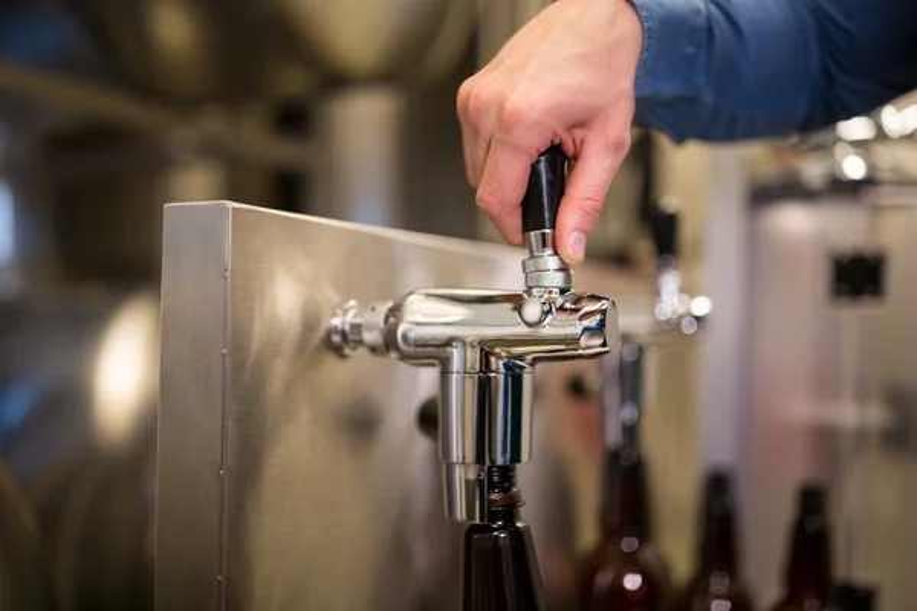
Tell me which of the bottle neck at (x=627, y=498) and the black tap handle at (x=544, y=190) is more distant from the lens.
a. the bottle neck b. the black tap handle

a.

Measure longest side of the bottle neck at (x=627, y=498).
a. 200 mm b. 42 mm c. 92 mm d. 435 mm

c.

